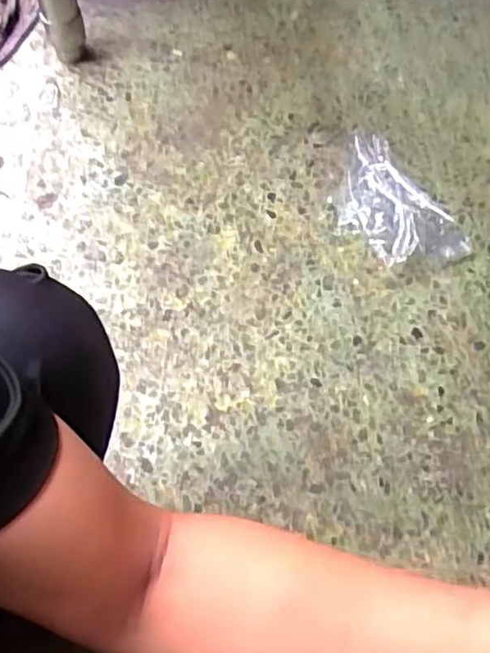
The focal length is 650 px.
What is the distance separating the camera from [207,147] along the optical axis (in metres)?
0.97

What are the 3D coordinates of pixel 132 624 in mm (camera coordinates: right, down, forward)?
(-62, 165, 350)

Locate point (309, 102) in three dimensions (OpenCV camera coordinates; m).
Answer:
(0.101, -0.350, 1.042)

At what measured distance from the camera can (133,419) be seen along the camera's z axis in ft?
2.66

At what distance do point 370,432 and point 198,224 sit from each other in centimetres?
38.0

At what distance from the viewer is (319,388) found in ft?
2.71

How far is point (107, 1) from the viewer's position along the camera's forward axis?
1152 millimetres

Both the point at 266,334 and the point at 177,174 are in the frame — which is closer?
the point at 266,334

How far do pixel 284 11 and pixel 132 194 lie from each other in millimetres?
416

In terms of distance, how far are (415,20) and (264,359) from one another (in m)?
0.66

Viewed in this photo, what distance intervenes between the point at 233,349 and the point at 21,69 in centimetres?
57.2

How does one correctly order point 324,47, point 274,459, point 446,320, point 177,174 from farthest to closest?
point 324,47 > point 177,174 > point 446,320 > point 274,459

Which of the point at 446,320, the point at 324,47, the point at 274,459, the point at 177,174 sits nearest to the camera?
the point at 274,459

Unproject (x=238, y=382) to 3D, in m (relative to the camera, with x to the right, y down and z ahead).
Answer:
(-0.008, 0.072, 0.832)

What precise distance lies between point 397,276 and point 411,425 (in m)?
0.21

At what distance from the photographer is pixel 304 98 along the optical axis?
1.04 m

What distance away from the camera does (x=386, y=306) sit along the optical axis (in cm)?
88.1

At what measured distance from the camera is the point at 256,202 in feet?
3.13

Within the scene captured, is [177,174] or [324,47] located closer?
[177,174]

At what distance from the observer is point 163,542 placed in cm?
36.2

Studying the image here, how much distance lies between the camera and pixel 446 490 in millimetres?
776

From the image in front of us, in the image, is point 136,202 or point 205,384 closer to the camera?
point 205,384

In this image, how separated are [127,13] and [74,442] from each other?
96.4 centimetres
